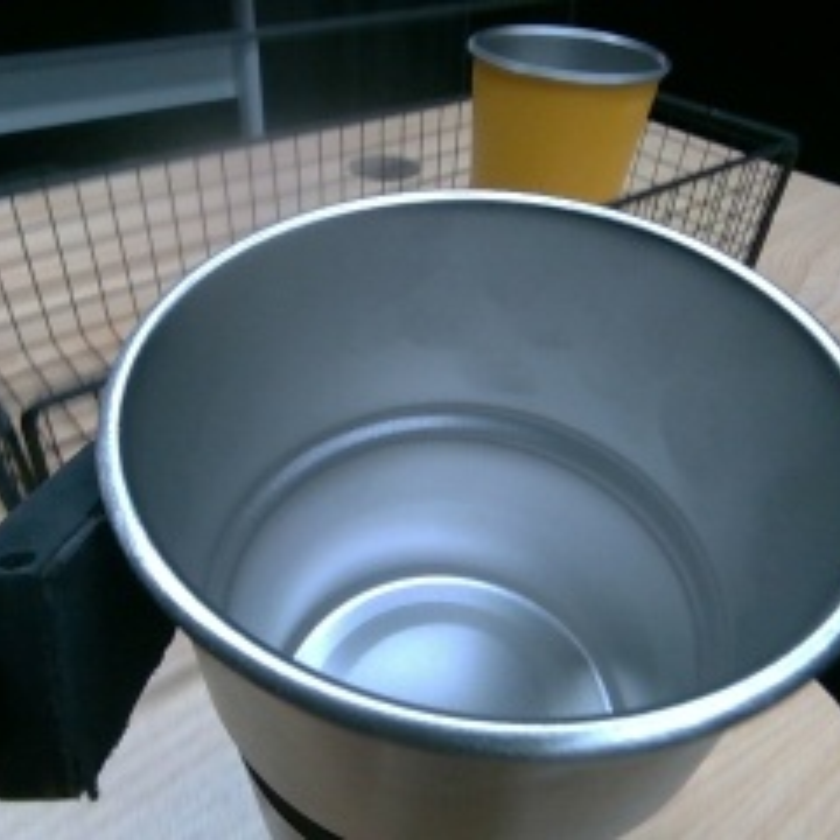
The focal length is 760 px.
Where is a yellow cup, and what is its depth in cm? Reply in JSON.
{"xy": [565, 78], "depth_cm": 28.9}
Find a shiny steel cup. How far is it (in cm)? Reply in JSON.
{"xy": [498, 460], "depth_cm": 12.4}
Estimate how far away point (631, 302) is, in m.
0.094
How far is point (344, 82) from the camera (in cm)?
224.8
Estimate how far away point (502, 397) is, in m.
0.114
